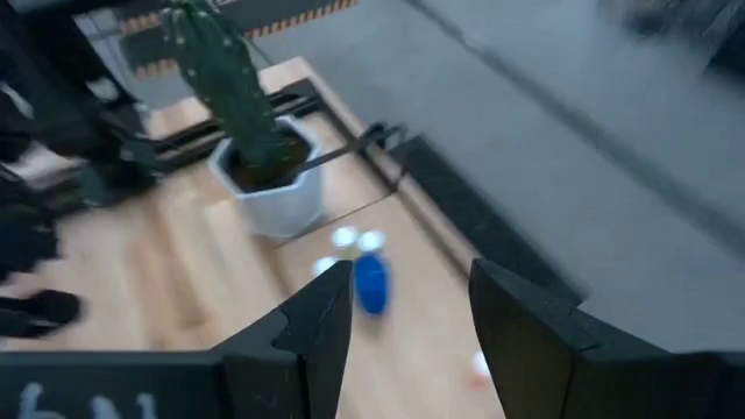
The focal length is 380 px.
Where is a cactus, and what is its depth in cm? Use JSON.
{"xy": [203, 38], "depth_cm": 32.3}
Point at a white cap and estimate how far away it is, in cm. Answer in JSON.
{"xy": [370, 242], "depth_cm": 46.1}
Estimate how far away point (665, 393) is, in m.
0.043
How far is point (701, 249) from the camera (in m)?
1.527
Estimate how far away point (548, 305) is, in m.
0.075
